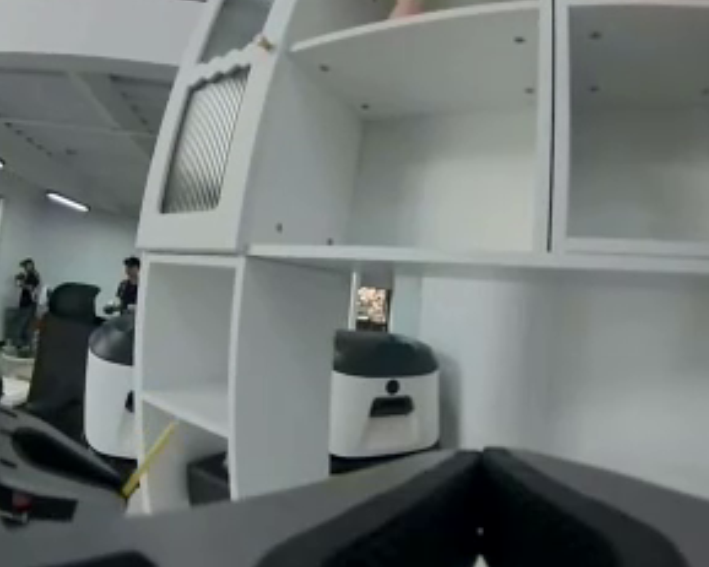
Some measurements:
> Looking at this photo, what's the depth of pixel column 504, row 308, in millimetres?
It's roughly 1187 millimetres from the lens.
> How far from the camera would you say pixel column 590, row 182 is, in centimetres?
Estimated at 49.5 centimetres.
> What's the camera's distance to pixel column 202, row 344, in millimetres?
That's 782 millimetres.
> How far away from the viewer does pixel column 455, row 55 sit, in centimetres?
It's roughly 46.6 centimetres from the lens.
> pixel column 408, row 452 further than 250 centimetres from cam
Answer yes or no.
no
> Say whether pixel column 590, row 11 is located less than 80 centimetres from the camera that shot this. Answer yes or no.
yes
